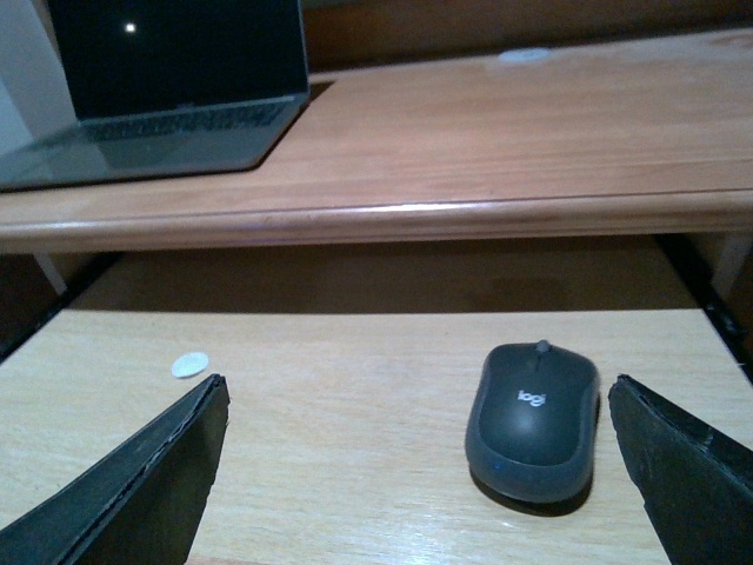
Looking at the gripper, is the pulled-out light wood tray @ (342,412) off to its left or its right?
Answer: The side of the gripper that the pulled-out light wood tray @ (342,412) is on is the left.
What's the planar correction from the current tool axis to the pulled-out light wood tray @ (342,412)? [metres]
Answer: To line the gripper up with the pulled-out light wood tray @ (342,412) in its own frame, it should move 0.028 m left and 0.129 m down.
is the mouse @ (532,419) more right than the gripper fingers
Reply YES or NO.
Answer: YES.
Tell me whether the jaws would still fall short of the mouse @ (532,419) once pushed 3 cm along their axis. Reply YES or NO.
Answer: YES.
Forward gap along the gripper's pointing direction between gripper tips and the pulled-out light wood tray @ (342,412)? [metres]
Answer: The gripper's remaining advance to be level with the pulled-out light wood tray @ (342,412) is 0.123 m.
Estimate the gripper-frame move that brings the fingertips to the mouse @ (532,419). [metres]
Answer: Measured from the fingertips in the gripper frame, the mouse @ (532,419) lies 0.061 m right, 0.085 m down and 0.075 m forward.
